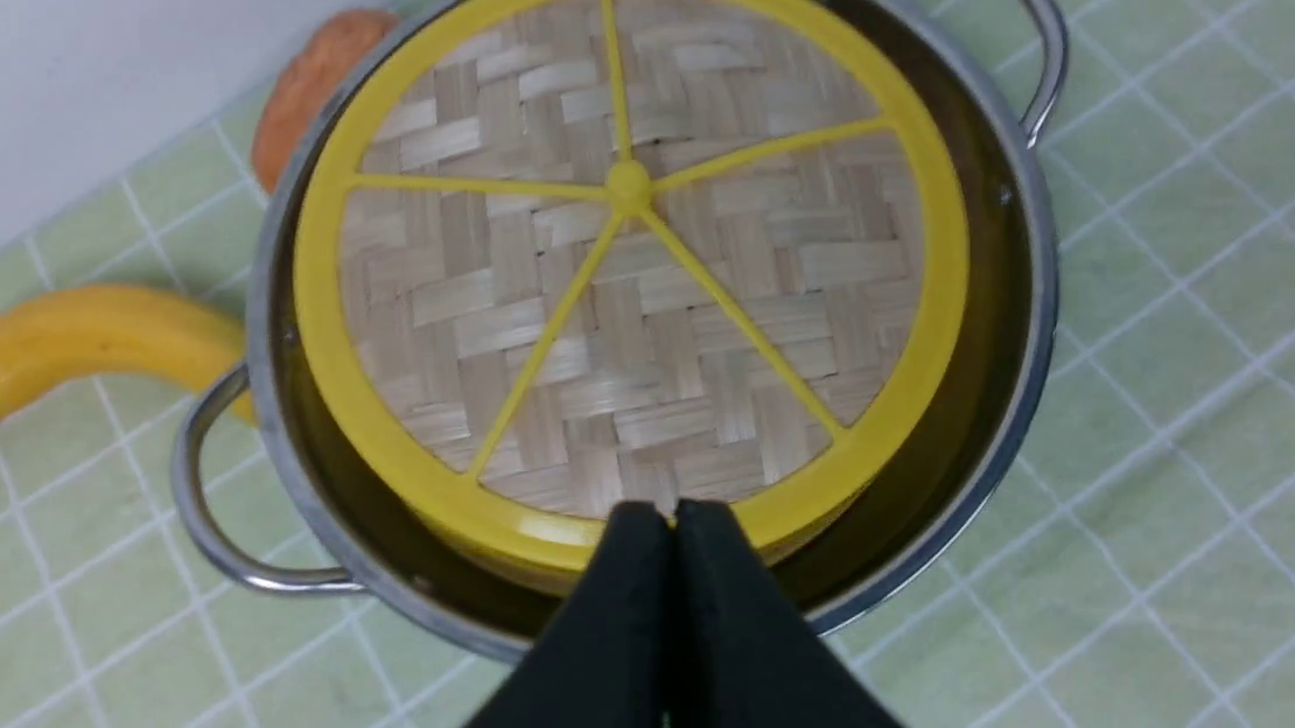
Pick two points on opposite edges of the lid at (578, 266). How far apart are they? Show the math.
True size ≈ 20.9 cm
Opposite edges: (296, 298), (965, 223)
Size in pixels = √((965 - 296)² + (298 - 223)²) = 673 px
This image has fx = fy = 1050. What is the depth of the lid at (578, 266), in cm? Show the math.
Distance = focal length · true size / size in pixels = 1050 · 20.9 / 673 = 32.6 cm
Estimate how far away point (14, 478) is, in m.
0.42
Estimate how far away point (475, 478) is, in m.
0.30
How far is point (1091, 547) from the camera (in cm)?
37.6
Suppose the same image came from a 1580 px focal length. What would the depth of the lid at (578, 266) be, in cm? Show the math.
Distance = focal length · true size / size in pixels = 1580 · 20.9 / 673 = 49.1 cm
